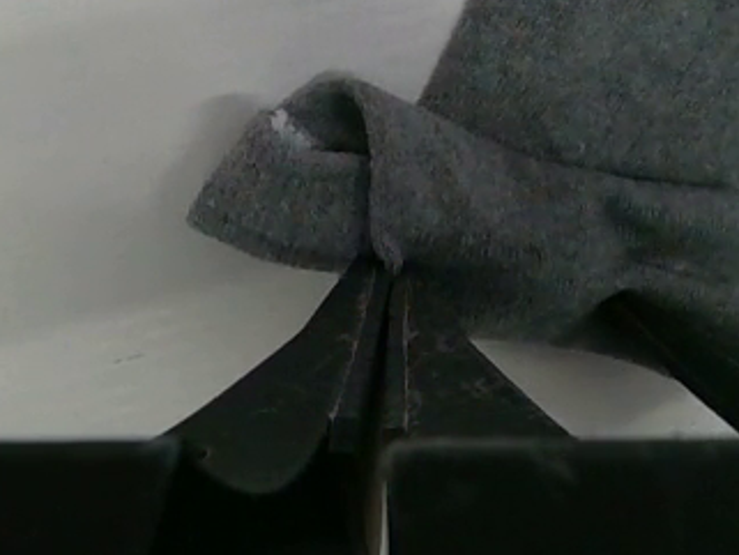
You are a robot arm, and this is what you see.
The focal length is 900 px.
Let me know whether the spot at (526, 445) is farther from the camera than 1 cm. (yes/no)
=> Yes
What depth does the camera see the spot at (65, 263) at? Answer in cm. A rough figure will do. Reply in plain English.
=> That's 15 cm.
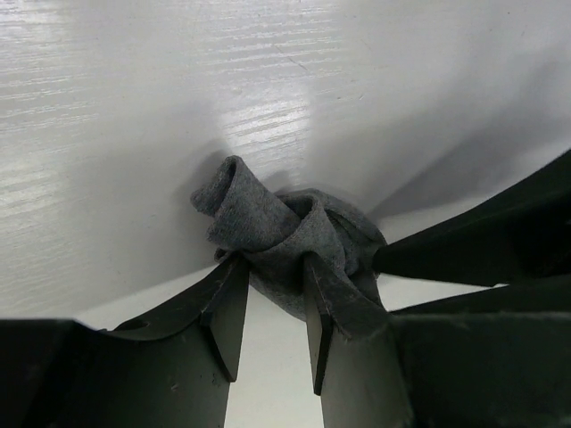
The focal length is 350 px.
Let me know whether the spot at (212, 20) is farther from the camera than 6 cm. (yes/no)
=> Yes
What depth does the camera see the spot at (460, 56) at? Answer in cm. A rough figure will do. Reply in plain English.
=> That's 15 cm.
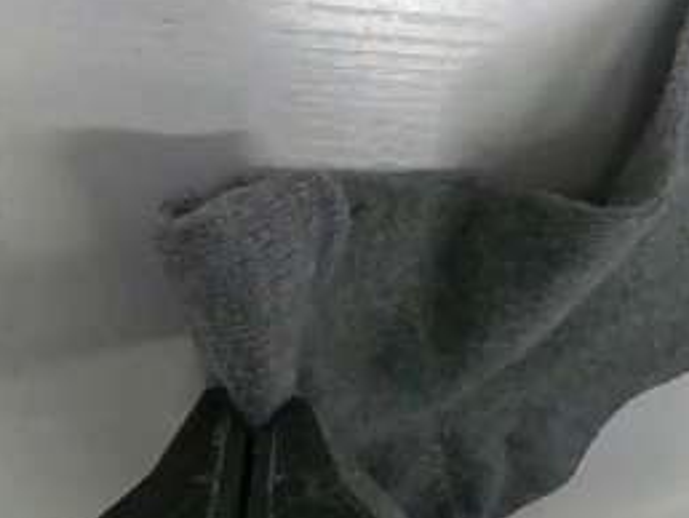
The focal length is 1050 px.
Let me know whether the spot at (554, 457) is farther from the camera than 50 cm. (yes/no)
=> No
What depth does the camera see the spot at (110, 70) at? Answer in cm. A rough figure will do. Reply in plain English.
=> That's 14 cm.
